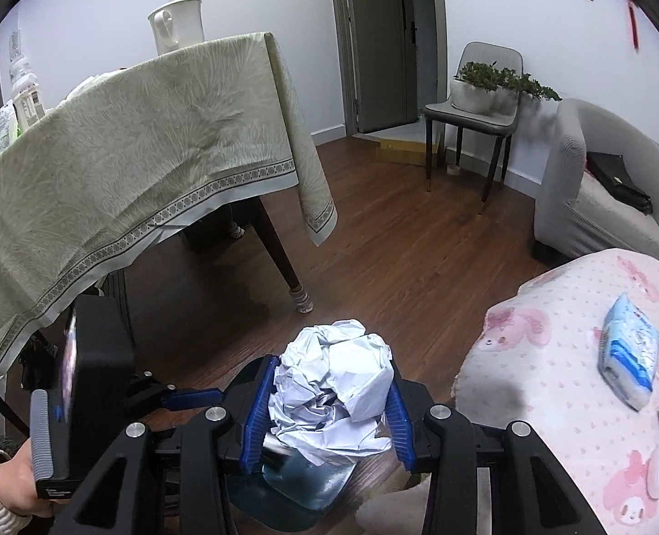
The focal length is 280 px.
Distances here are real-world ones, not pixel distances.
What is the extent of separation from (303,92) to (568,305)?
6.721ft

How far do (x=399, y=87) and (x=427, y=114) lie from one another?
4.743 ft

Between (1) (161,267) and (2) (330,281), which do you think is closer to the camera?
(2) (330,281)

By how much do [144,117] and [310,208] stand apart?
351 mm

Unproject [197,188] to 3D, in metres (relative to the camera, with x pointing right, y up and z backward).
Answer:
(-0.213, 0.131, -0.406)

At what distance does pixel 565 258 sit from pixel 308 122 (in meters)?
1.84

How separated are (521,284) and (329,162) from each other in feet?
4.37

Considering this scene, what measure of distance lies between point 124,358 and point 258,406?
6.2 centimetres

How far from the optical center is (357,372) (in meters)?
0.09

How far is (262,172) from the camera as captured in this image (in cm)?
44.1

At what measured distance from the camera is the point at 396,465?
1.586ft

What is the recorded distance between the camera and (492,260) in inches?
36.34

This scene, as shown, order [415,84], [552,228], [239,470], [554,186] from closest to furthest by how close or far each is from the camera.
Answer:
[239,470]
[554,186]
[552,228]
[415,84]

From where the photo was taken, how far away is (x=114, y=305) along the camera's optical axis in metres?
0.12

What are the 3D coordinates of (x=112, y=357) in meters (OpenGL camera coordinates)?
(-0.088, -0.034, -0.083)

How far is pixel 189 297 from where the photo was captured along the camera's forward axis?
0.93 meters

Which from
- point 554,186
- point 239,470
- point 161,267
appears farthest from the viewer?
point 161,267

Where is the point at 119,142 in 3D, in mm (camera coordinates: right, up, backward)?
(-289, 181, -278)

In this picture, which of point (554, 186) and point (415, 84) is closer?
point (554, 186)

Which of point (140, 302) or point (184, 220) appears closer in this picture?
point (184, 220)

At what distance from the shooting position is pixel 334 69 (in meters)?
1.75

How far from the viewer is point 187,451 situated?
0.05 meters

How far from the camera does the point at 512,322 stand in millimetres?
163
